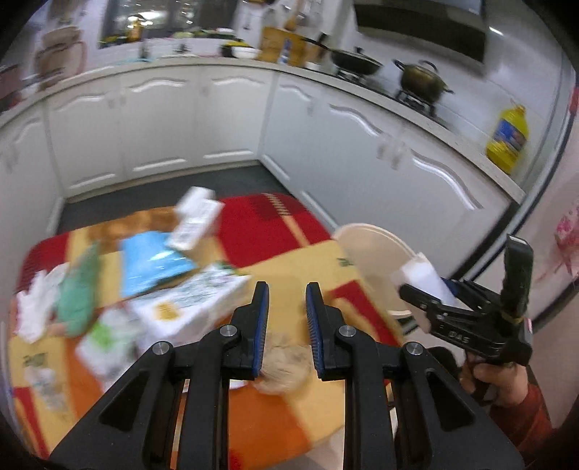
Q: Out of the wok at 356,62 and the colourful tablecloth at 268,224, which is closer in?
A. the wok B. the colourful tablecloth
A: B
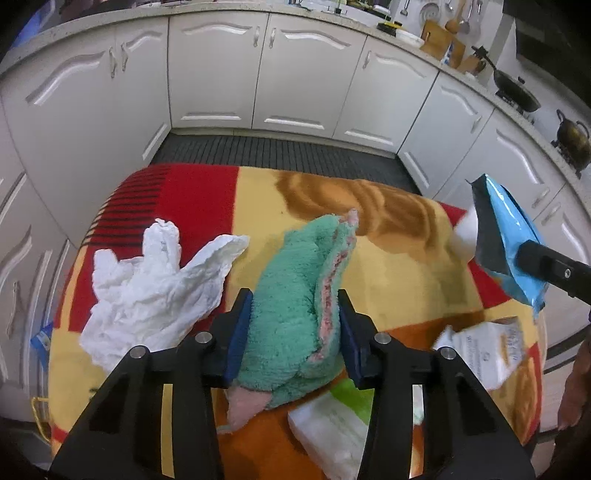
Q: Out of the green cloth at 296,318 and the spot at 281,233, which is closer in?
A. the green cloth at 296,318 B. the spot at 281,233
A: A
